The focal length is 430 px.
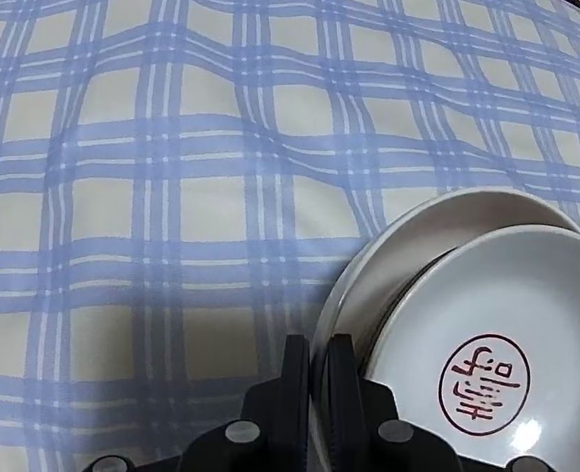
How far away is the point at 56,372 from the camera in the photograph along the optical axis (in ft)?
0.49

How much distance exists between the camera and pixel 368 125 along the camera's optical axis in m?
0.22

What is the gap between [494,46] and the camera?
27.4 centimetres

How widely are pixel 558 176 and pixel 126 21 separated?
0.928 ft

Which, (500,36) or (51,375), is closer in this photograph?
(51,375)

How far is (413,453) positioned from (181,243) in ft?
0.44

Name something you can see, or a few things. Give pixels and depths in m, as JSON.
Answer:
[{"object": "white plate", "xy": [469, 214], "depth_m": 0.136}, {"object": "white bowl", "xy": [525, 312], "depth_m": 0.145}, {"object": "blue-checked cloth", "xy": [84, 165], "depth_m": 0.181}]

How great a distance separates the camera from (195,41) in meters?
0.21

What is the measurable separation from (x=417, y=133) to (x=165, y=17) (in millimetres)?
152

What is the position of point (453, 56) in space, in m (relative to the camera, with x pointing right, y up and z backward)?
(0.109, 0.122, -0.259)

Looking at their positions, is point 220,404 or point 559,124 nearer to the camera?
point 220,404

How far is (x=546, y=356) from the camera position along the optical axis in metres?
0.14

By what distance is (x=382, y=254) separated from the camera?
13.1cm

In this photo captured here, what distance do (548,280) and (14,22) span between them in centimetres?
30.7

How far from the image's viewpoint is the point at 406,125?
224mm

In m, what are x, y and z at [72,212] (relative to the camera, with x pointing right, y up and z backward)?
(-0.097, 0.010, -0.174)

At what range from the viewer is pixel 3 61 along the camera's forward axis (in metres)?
0.19

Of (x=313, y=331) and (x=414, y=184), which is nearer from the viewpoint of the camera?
(x=313, y=331)
